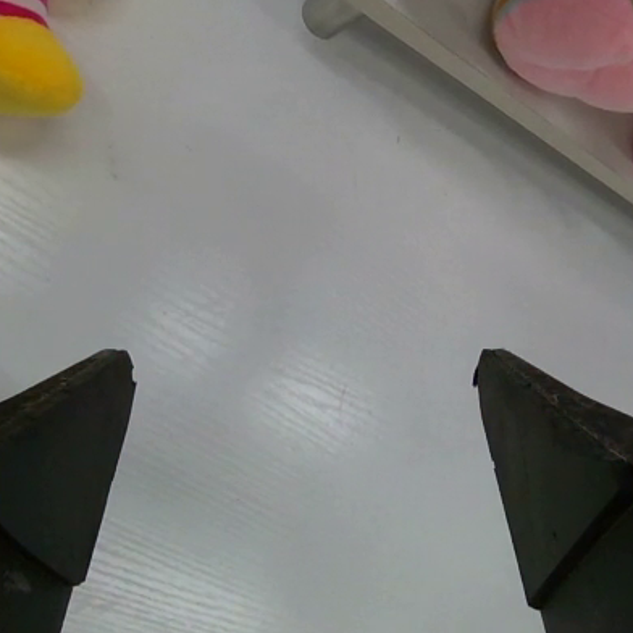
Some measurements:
<question>What is the current distance between the fingertips and the toy at [574, 5]? Answer in m.</question>
<answer>around 0.21 m</answer>
